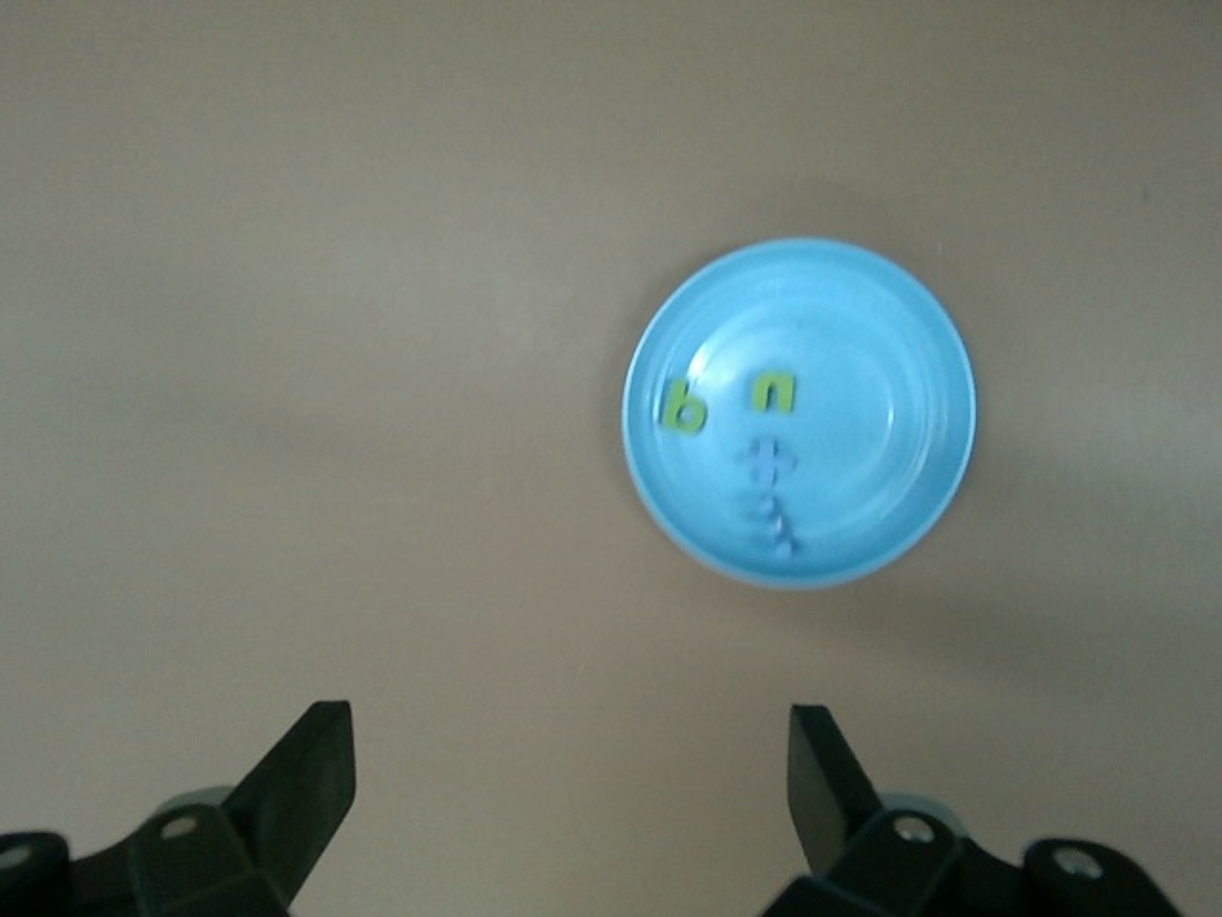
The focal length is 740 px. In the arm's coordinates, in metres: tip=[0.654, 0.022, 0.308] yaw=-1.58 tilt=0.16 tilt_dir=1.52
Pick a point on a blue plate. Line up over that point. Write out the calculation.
Blue plate: at (799, 392)
Where the gripper would land: (676, 530)
Gap right in the image ≈ 0.074 m
Gap up in the image ≈ 0.082 m
Image right, in the arm's axes = (cos(yaw), sin(yaw)) = (cos(-1.58), sin(-1.58)) = (-0.009, -1.000)
Image up, in the arm's axes = (-sin(yaw), cos(yaw)) = (1.000, -0.009)
Move = gap right × image right + gap up × image up = 0.074 × (-0.009, -1.000) + 0.082 × (1.000, -0.009) = (0.081, -0.075) m
Goal = tip + move = (0.654, 0.022) + (0.081, -0.075) = (0.735, -0.053) m
Distance to move = √(0.081² + (-0.075)²) = 0.110 m
Lined up to begin with (within 0.02 m)? 0.110 ≥ 0.02, so no
